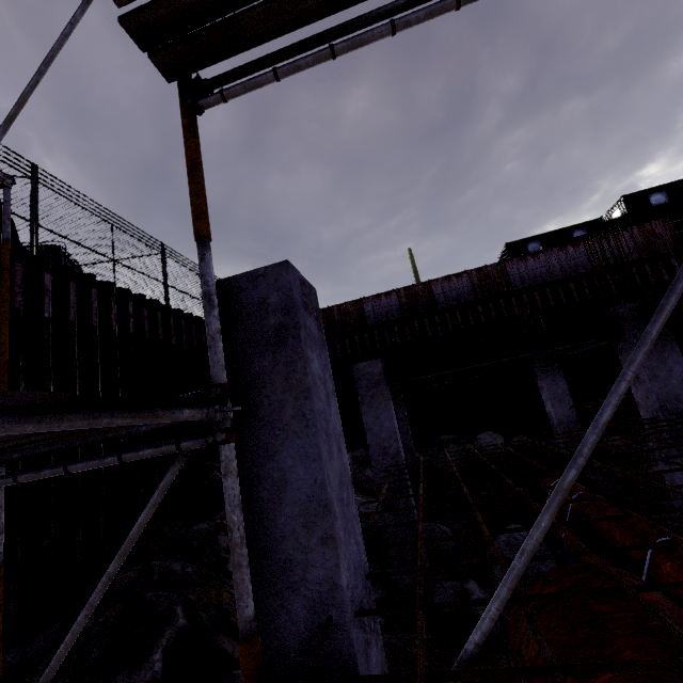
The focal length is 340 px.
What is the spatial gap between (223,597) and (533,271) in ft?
62.6

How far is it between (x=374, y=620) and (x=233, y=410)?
164 centimetres

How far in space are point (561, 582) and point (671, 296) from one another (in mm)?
2196

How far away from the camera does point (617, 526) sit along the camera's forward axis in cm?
582

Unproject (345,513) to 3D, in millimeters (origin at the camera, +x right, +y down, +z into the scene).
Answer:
(23, 1041, 2062)

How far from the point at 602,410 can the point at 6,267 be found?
6.47 meters

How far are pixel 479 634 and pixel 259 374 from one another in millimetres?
1582

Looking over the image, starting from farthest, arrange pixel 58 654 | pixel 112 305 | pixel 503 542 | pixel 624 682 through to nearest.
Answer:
1. pixel 112 305
2. pixel 503 542
3. pixel 58 654
4. pixel 624 682

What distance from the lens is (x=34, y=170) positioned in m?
7.73

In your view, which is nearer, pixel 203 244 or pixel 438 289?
pixel 203 244

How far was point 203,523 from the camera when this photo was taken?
304 inches

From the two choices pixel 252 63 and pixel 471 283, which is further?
pixel 471 283

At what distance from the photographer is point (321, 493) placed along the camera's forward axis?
1854mm

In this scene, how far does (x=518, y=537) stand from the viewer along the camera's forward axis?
7.32 metres

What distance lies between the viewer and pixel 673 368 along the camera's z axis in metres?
5.79

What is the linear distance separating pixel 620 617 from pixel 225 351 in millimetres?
2790

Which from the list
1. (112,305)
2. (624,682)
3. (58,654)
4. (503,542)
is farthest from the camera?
(112,305)

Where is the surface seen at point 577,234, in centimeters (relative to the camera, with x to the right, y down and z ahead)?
(1565, -710, 2261)

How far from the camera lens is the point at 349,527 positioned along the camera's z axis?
6.82 ft

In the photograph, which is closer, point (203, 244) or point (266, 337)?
point (203, 244)

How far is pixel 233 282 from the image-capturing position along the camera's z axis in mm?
2207

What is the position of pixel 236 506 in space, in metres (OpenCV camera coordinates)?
(-0.49, 0.78, 1.61)

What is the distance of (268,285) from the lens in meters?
2.15
